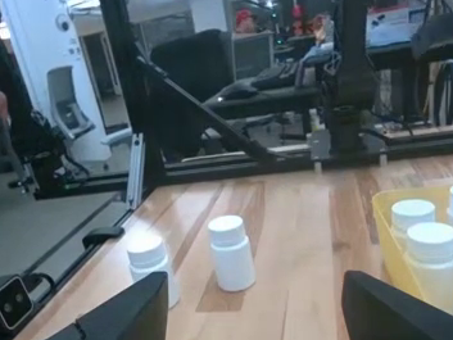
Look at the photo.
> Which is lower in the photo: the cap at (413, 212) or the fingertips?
The fingertips are lower in the photo.
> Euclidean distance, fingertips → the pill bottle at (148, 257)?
Distance from the claw tips to the pill bottle at (148, 257) is estimated at 296 millimeters.
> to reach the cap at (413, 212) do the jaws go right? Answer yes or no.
yes
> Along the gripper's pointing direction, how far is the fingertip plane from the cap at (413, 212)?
The remaining forward travel before the fingers are even with the cap at (413, 212) is 240 millimeters.
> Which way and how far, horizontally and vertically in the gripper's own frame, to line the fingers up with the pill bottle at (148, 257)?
To center the pill bottle at (148, 257) on the tool axis, the gripper moves 77 millimeters to the left and 120 millimeters down.
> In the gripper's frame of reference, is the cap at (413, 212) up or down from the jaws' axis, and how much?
The up/down offset of the cap at (413, 212) from the tool axis, in gripper coordinates, is 67 millimeters down.
